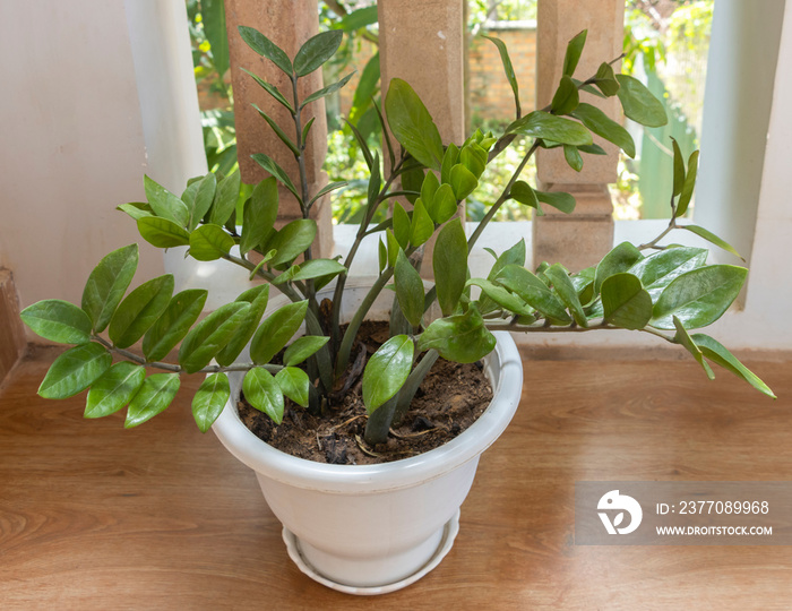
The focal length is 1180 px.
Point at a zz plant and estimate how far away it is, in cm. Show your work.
Pixel: (418, 338)
Edge pixels: (33, 327), (689, 203)
Size in pixels = √((689 - 33)² + (327 - 203)²) = 668 px
True size ≈ 51.3 cm
Depth = focal length × true size / size in pixels = 1180 × 51.3 / 668 = 90.6 cm
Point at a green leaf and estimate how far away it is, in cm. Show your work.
Pixel: (450, 265)
Edge pixels: (447, 315), (454, 218)
Size in pixels = √((454 - 447)² + (315 - 218)²) = 97 px
True size ≈ 7.1 cm
Depth = focal length × true size / size in pixels = 1180 × 7.1 / 97 = 86.4 cm
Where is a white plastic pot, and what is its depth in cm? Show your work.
Pixel: (376, 497)
Edge pixels: (285, 535), (518, 402)
Size in pixels = √((518 - 285)² + (535 - 402)²) = 268 px
True size ≈ 22.9 cm
Depth = focal length × true size / size in pixels = 1180 × 22.9 / 268 = 100.8 cm
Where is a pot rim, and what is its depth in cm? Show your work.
Pixel: (390, 470)
Edge pixels: (250, 467), (515, 411)
Size in pixels = √((515 - 250)² + (467 - 411)²) = 271 px
True size ≈ 22.0 cm
Depth = focal length × true size / size in pixels = 1180 × 22.0 / 271 = 95.8 cm
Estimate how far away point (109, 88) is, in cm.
125.3
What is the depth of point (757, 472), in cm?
121.2
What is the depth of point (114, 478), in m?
1.232
